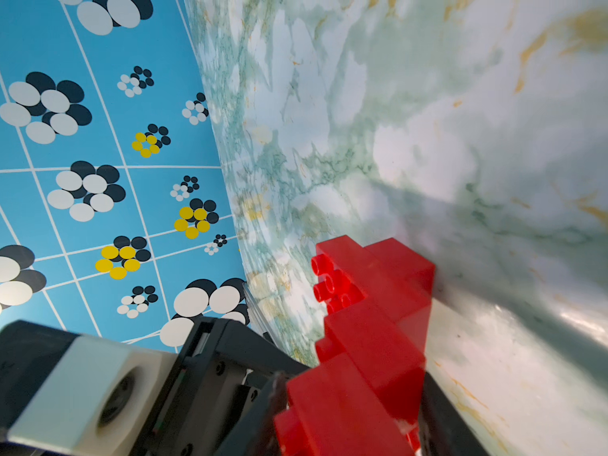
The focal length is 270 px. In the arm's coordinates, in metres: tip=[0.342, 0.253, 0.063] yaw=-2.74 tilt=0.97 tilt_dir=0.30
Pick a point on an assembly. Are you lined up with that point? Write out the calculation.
Assembly: pixel (369, 340)
Where the gripper would land if lowered straight down: (443, 325)
Gap right in the image ≈ 0.008 m, after correcting for the viewing angle (in raw pixels, the point is left of the landing spot)
Gap up in the image ≈ 0.025 m, after correcting for the viewing angle (in raw pixels, the point is below the landing spot)
Image right, in the arm's axes = (cos(yaw), sin(yaw)) = (cos(-2.74), sin(-2.74)) = (-0.920, -0.391)
Image up, in the arm's axes = (-sin(yaw), cos(yaw)) = (0.391, -0.920)
Move = gap right · image right + gap up · image up = 0.008 · (-0.920, -0.391) + 0.025 · (0.391, -0.920) = (0.002, -0.026) m
Goal = tip + move = (0.342, 0.253) + (0.002, -0.026) = (0.344, 0.227) m
Length of the move = √(0.002² + (-0.026)²) = 0.026 m
Lined up (within 0.02 m)? 0.026 ≥ 0.02, so no
